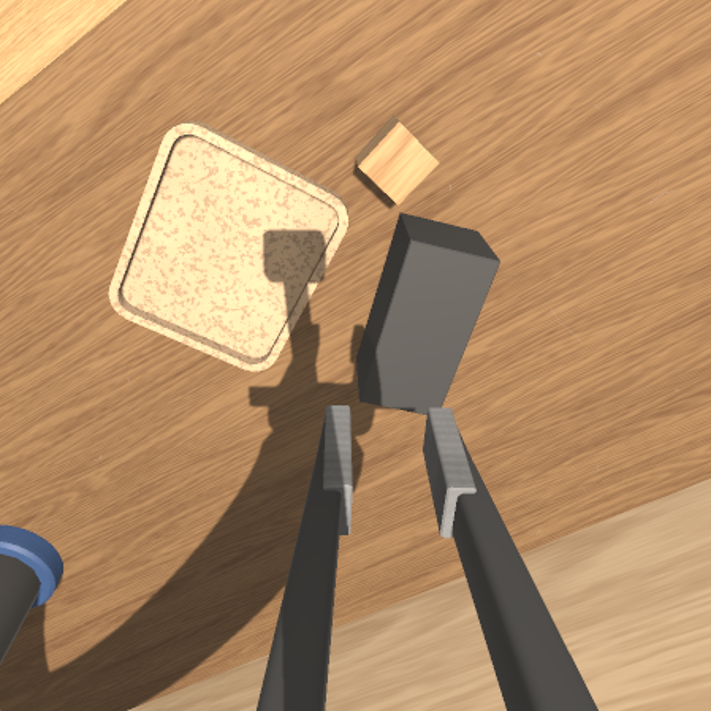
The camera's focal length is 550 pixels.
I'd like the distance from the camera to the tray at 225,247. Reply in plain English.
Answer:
Roughly 35.8 centimetres from the viewpoint.
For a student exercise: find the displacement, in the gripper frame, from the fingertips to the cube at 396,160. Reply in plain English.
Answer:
It needs 1.8 centimetres to the right, 3.9 centimetres up and 18.8 centimetres forward.
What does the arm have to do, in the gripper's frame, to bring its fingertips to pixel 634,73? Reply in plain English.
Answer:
15.4 centimetres to the right, 8.1 centimetres up and 22.1 centimetres forward in the gripper frame.
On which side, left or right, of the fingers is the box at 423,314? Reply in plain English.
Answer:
Hmm, right.
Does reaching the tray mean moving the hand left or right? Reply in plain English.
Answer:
Left.
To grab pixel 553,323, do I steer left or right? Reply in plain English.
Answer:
Hmm, right.
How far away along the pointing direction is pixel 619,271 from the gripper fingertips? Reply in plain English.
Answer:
Pixel 619,271 is 22.0 centimetres ahead.
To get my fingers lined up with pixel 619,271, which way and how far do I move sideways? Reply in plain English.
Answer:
For pixel 619,271: 17.4 centimetres to the right.
